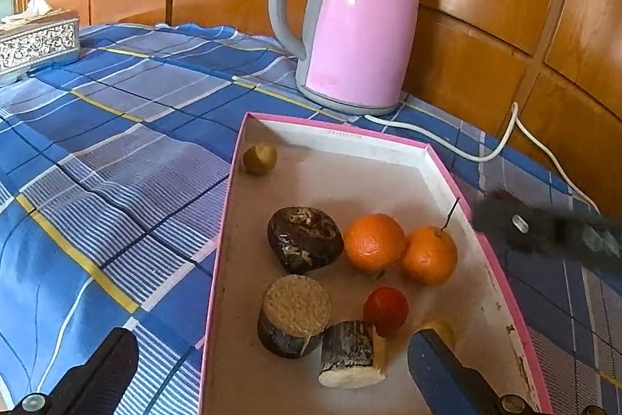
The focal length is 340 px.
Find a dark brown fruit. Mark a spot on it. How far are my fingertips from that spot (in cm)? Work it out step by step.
Where the fingertips would meet: at (271, 320), depth ≈ 13.1 cm
Dark brown fruit: at (304, 238), depth ≈ 20.2 cm
Forward = object depth − fingertip depth = 20.2 − 13.1 = 7.1 cm
Right of the fingertips ≈ 1.9 cm
Down from the fingertips ≈ -3.1 cm
Distance = √(forward² + right² + down²) = √(7.1² + 1.9² + (-3.1)²) = 8.0 cm
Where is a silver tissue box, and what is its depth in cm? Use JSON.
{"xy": [31, 46], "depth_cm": 39.9}
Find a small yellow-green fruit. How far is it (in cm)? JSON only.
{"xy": [259, 160], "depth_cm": 26.4}
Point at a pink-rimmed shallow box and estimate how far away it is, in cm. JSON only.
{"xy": [225, 228], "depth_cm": 20.0}
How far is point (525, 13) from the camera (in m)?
0.33
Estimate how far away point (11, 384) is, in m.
0.20
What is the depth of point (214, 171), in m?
0.28
